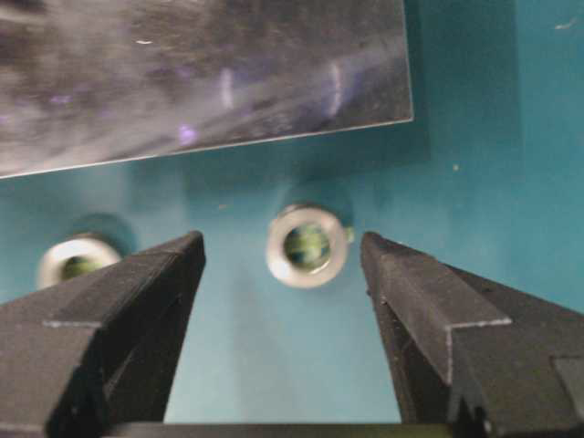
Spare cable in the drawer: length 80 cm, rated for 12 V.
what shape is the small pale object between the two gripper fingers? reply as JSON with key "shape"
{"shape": "ring"}
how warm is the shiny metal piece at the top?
can't tell from a photo
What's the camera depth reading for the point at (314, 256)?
192 mm
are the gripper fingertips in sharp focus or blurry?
a bit blurry
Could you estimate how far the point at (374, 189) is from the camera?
188 mm
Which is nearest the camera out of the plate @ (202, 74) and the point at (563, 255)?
the plate @ (202, 74)
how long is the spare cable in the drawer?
The spare cable is 80 cm long.
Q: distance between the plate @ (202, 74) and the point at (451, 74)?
76 mm
